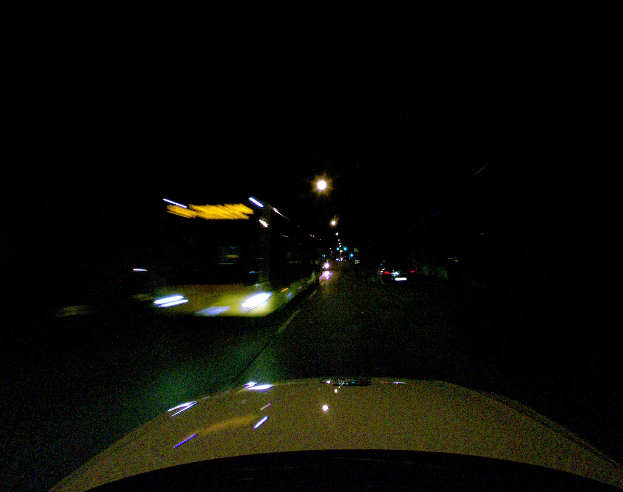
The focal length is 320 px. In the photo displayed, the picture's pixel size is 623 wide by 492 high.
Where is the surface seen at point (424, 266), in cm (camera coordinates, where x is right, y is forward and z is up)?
(834, 2244, -149)

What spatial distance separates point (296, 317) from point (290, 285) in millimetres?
2146

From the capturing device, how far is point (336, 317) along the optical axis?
27.1ft

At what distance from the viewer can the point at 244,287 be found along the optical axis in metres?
7.88

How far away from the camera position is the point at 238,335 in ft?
22.4

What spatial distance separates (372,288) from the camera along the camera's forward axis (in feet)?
52.9

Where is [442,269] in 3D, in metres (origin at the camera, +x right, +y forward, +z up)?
(7.87, 18.24, -1.37)

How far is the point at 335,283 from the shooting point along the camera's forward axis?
20.2 metres

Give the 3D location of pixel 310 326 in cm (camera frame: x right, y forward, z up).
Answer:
(1, 735, -183)

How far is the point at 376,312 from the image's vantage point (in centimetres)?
897

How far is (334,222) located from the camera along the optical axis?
59574mm

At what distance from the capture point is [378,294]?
13207 millimetres

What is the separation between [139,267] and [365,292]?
31.9ft

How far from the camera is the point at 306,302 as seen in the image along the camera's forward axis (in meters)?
11.2

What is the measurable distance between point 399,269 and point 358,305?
18.0 feet
